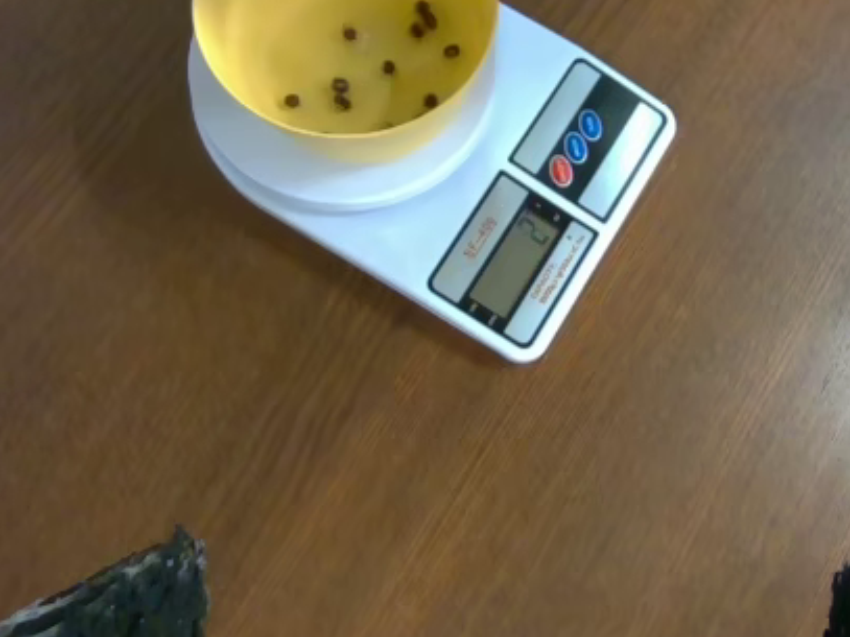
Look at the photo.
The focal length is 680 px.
What direction, left or right, puts the gripper in line with the scale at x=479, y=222?
(a) right
(b) left
b
Robot, how far are your fingertips from the display?
(a) 240mm
(b) 413mm
a
What is the projected distance from the fingertips to the bowl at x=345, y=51 along the approach direction?
(a) 375mm
(b) 267mm
b
lateral/vertical alignment correction for the bowl
(a) 84mm to the right, 58mm down
(b) 84mm to the left, 58mm up
(c) 84mm to the left, 58mm down
(d) 84mm to the right, 58mm up
b
From the end effector's own viewpoint, up or down to point at the blue TARE button at x=577, y=149?
(a) down
(b) up
b
How far left or right of the fingertips is the blue TARE button at x=577, y=149?
(a) 23mm to the left
(b) 23mm to the right
b
The blue TARE button at x=577, y=149 is how far from the camera?
(a) 204mm
(b) 331mm
b
